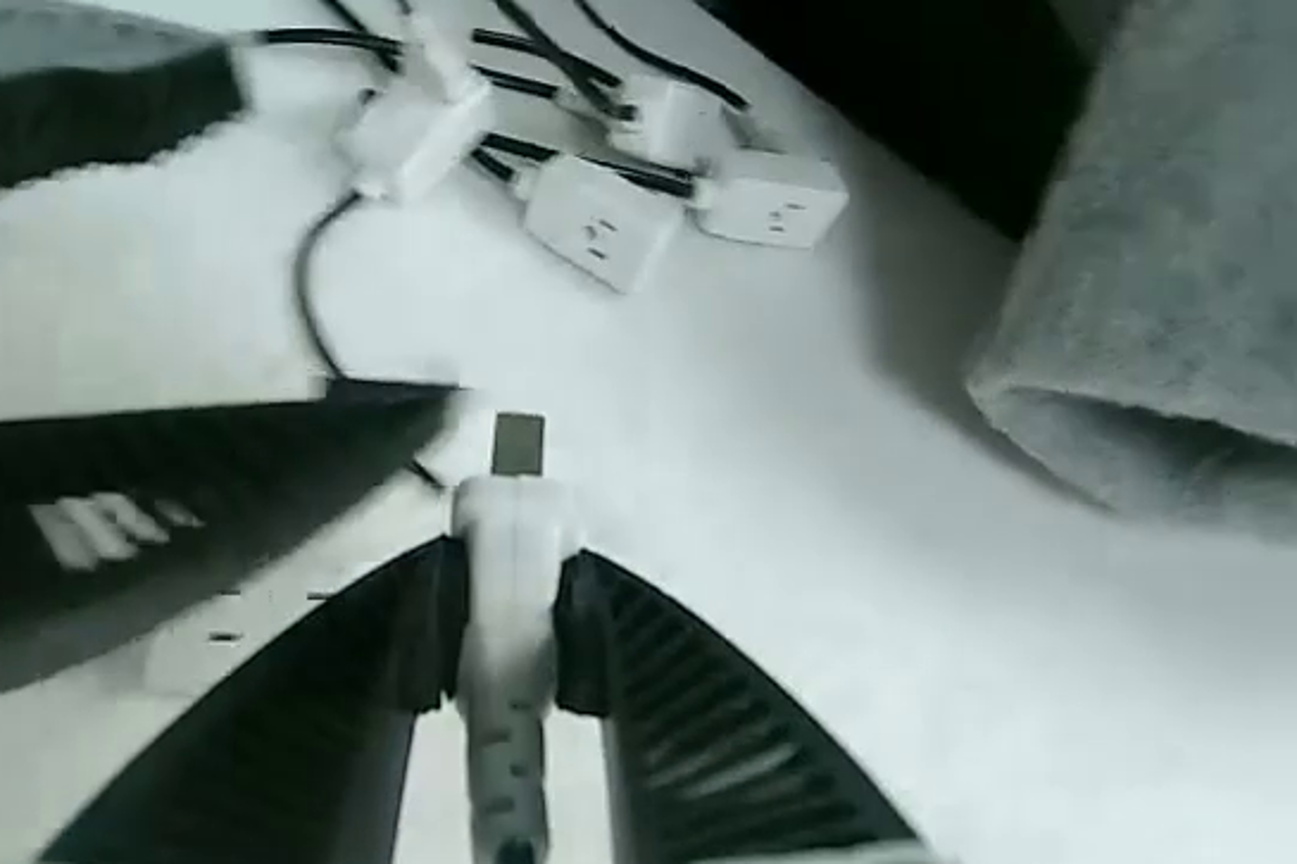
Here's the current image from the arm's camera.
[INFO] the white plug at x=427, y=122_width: 3.8 centimetres
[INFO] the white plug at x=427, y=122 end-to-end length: 5.7 centimetres
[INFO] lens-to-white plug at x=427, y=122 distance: 36.5 centimetres
